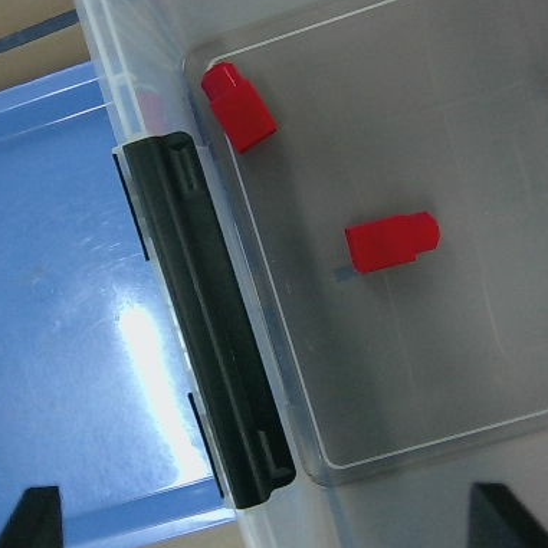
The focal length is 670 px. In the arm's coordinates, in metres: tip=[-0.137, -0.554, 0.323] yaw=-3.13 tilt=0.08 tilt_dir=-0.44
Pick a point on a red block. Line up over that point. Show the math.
Red block: pixel (389, 242)
Where the gripper would land: (267, 299)
Offset right in the picture ≈ 0.081 m
Offset up in the picture ≈ 0.043 m
Picture right, in the arm's axes = (cos(yaw), sin(yaw)) = (cos(-3.13), sin(-3.13)) = (-1.000, -0.012)
Picture up, in the arm's axes = (-sin(yaw), cos(yaw)) = (0.012, -1.000)
Move = offset right · picture right + offset up · picture up = 0.081 · (-1.000, -0.012) + 0.043 · (0.012, -1.000) = (-0.080, -0.044) m
New position = tip + move = (-0.137, -0.554) + (-0.080, -0.044) = (-0.217, -0.598) m
Distance to move = √((-0.080)² + (-0.044)²) = 0.091 m
Already lined up (within 0.02 m)? 0.091 ≥ 0.02, so no
